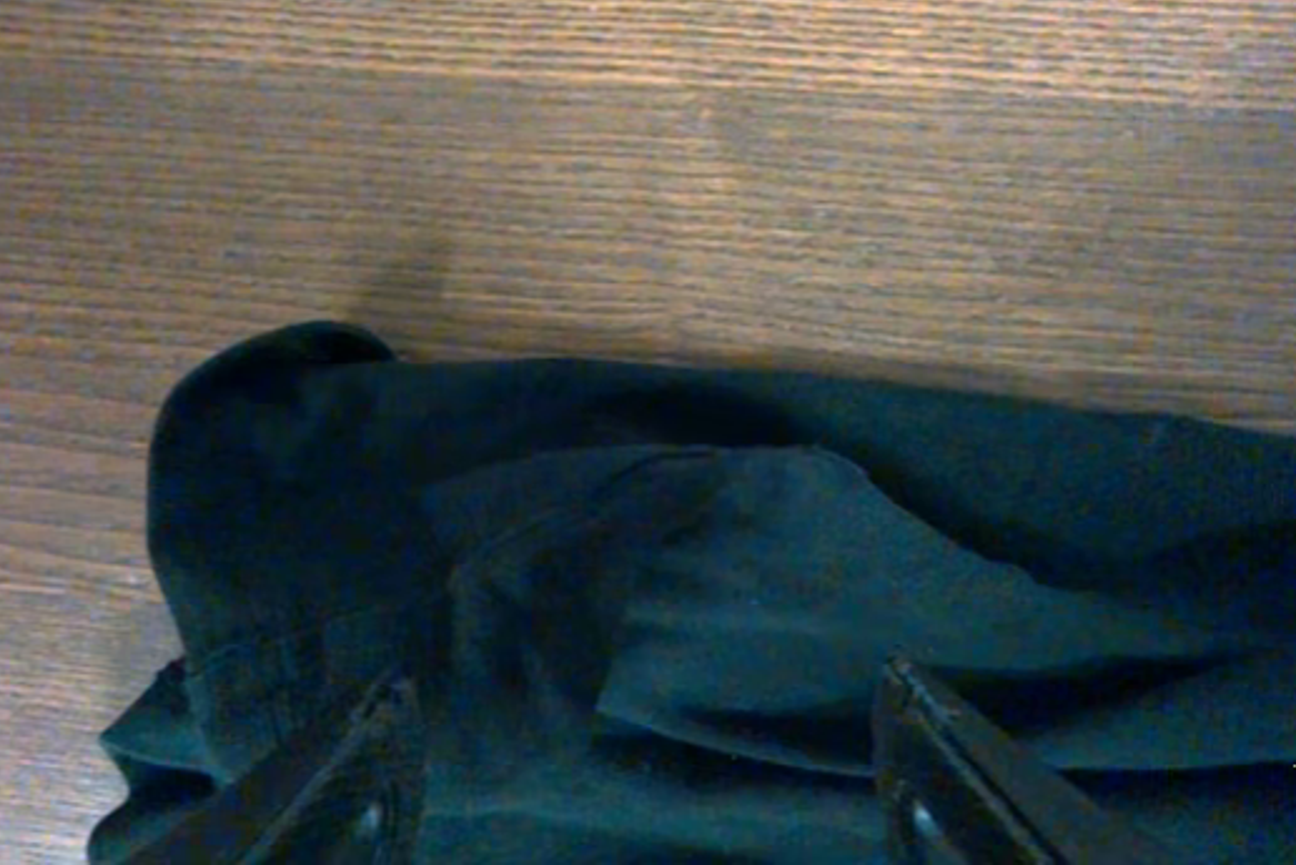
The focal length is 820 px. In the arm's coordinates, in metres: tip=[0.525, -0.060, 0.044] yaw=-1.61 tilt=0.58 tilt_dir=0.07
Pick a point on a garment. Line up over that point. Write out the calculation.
Garment: pixel (627, 550)
Where the gripper would land: (666, 644)
Error right in the image ≈ -0.006 m
Error up in the image ≈ 0.017 m
Image right, in the arm's axes = (cos(yaw), sin(yaw)) = (cos(-1.61), sin(-1.61)) = (-0.039, -0.999)
Image up, in the arm's axes = (-sin(yaw), cos(yaw)) = (0.999, -0.039)
Move = error right × image right + error up × image up = -0.006 × (-0.039, -0.999) + 0.017 × (0.999, -0.039) = (0.017, 0.005) m
New position = tip + move = (0.525, -0.060) + (0.017, 0.005) = (0.542, -0.055) m
Length of the move = √(0.017² + 0.005²) = 0.018 m
Lined up already (within 0.02 m)? 0.018 < 0.02, so yes
